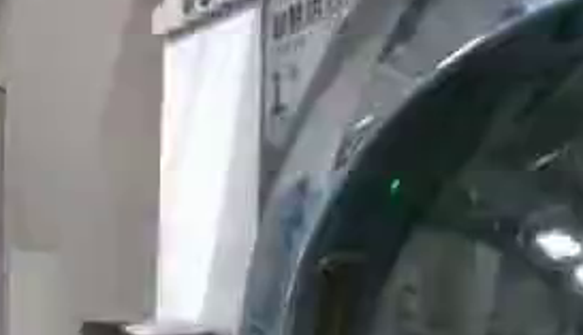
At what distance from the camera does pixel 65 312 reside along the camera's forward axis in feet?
9.77

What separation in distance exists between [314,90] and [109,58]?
1.37 meters

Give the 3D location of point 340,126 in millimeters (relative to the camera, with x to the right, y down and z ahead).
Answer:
(33, -27, 526)

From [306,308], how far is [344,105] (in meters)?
0.15

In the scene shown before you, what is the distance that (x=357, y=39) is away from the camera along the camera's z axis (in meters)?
0.54

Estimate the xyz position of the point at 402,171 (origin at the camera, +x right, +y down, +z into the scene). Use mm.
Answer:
(74, 4, 505)

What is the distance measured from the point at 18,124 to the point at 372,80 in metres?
1.35

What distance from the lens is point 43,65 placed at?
66.11 inches

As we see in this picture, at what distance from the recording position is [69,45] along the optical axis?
68.08 inches

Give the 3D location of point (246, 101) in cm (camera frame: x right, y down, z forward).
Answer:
(-12.9, -17.8, 200.0)

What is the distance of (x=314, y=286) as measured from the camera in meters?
0.54

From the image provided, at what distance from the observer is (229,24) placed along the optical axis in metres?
2.11

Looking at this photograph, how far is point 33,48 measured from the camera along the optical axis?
1.65 meters

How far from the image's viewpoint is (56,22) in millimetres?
1689

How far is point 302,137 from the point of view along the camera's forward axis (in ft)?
1.88

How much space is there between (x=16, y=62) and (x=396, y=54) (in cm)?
134.0
